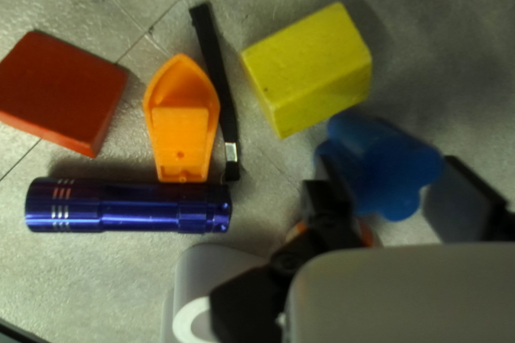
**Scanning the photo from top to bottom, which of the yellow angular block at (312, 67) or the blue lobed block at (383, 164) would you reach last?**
the blue lobed block

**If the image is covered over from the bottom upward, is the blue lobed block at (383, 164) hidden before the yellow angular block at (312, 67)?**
yes

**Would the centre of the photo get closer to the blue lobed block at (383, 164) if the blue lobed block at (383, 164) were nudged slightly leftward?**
yes

